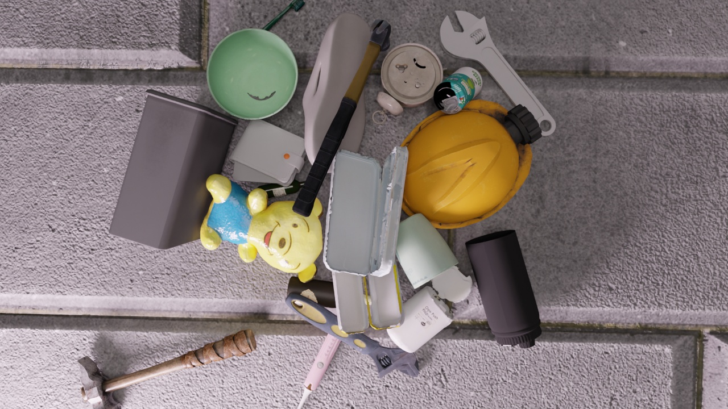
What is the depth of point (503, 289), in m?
0.84
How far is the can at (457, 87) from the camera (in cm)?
86.8
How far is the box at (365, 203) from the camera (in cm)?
83.2
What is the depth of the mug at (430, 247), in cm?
87.3
